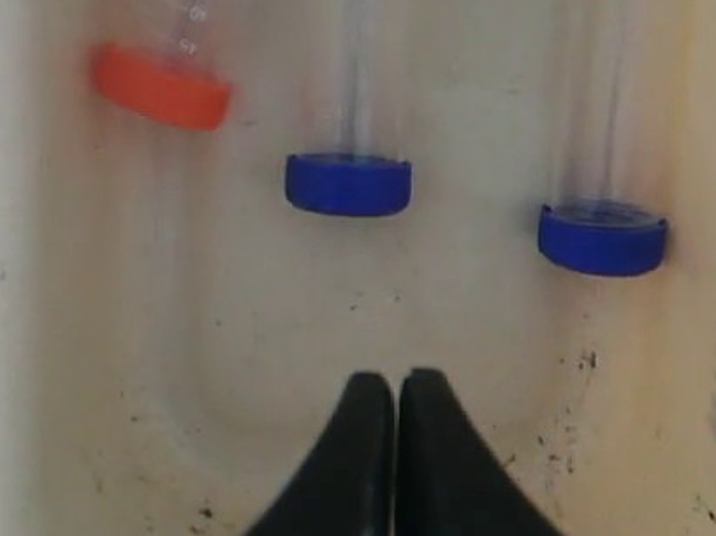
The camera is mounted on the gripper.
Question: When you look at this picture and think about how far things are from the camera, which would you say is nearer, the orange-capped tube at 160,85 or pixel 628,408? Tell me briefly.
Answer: The orange-capped tube at 160,85 sits closer.

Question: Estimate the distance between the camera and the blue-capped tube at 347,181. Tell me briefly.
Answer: It's 22.0 centimeters away.

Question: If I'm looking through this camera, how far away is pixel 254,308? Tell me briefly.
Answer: Approximately 26.4 centimeters.

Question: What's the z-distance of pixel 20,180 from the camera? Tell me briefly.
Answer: 19.9 centimeters.

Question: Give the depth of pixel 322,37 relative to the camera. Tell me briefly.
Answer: About 24.4 centimeters.

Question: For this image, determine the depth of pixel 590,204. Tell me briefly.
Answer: That's 24.7 centimeters.

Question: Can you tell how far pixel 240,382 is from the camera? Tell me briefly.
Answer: The camera is 27.0 centimeters from pixel 240,382.

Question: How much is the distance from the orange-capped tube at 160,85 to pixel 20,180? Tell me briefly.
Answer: Around 4.2 centimeters, point to point.

